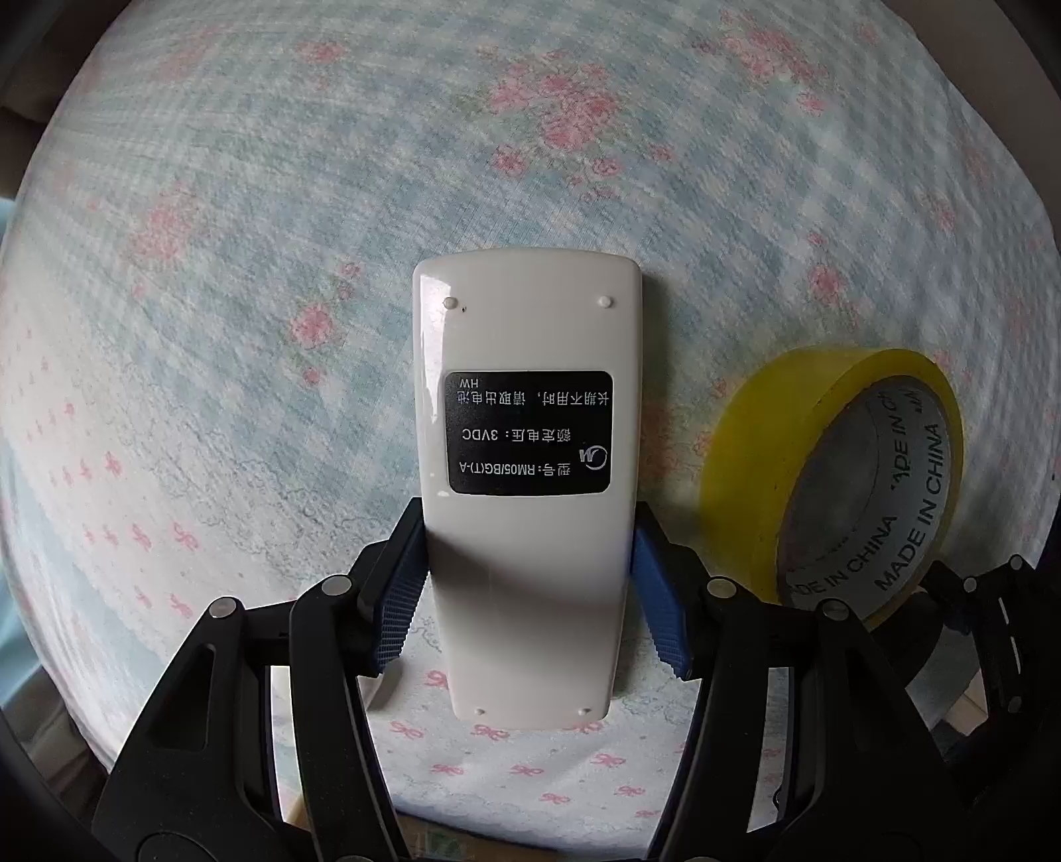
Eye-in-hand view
the cloth located at (266,199) depth estimate ... 0.103 meters
the white remote control located at (528,425) grip opening ... 0.054 meters
viewer distance to the white remote control located at (528,425) ... 0.096 meters
